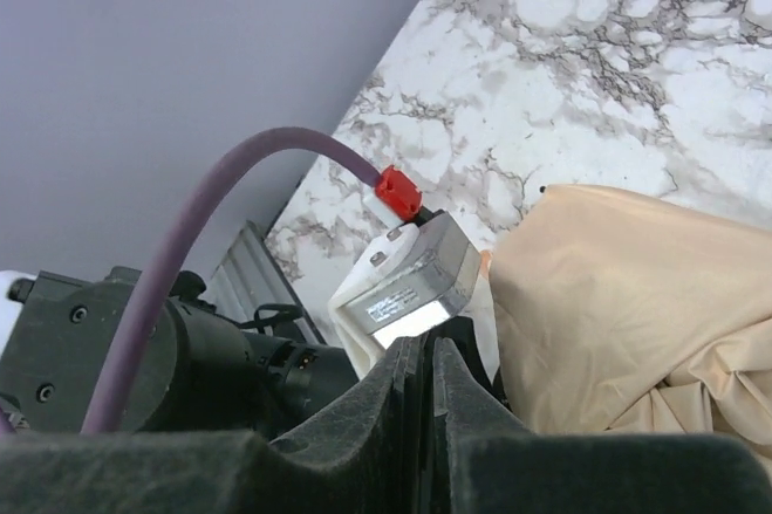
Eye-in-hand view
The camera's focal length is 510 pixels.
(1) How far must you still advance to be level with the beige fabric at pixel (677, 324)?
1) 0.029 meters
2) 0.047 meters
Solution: 1
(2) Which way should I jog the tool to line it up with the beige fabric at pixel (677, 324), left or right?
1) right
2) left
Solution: 1
